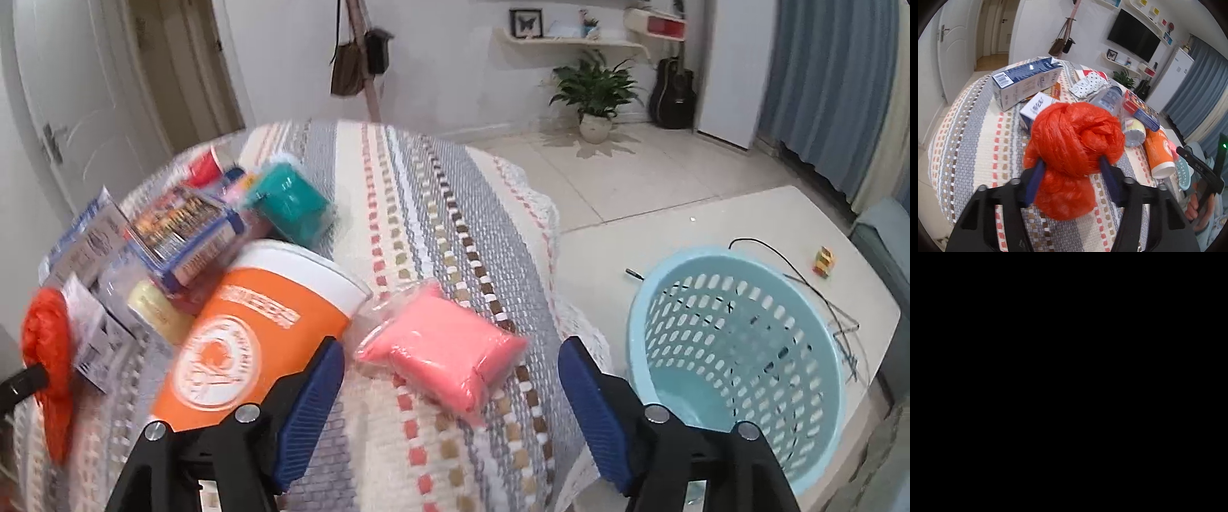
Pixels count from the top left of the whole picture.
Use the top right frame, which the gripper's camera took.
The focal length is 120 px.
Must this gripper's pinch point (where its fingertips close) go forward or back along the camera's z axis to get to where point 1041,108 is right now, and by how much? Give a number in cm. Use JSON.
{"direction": "forward", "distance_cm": 2.7}

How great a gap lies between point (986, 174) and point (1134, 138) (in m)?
0.236

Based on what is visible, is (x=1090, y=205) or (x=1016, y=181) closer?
(x=1016, y=181)

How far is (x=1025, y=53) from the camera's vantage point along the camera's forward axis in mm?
1358

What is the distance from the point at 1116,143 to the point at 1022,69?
175 mm

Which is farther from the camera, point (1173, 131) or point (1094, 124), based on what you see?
point (1173, 131)

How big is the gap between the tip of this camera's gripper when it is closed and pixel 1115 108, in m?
0.124

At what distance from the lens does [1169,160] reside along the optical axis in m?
0.161

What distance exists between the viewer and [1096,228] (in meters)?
0.110

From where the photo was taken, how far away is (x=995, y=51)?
2064 mm

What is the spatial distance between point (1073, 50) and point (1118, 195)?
187.6cm

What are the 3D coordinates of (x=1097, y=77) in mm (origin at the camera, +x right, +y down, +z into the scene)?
(56, -119, 255)

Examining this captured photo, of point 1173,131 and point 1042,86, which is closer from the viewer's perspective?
point 1042,86

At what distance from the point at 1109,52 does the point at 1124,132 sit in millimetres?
1940

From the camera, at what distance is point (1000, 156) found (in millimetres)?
133

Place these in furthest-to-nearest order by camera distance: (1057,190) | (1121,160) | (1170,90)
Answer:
1. (1170,90)
2. (1121,160)
3. (1057,190)

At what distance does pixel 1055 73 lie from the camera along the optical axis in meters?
0.212

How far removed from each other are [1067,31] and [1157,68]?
7.133 ft

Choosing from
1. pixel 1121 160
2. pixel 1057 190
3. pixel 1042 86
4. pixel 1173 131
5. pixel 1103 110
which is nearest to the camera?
pixel 1057 190

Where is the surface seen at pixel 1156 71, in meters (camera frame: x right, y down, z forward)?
(1.912, -1.314, 1.995)

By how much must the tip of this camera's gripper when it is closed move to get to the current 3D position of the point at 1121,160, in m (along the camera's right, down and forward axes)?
(0.085, 0.021, 0.061)

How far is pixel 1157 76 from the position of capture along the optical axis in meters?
2.107

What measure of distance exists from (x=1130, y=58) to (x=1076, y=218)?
2374 millimetres

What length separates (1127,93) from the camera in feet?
0.685

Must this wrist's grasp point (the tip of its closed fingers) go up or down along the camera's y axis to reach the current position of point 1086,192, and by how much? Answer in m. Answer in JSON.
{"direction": "down", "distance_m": 0.027}

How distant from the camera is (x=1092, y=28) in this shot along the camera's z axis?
124.5 cm

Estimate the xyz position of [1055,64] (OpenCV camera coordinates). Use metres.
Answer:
(-0.033, -0.123, 0.204)
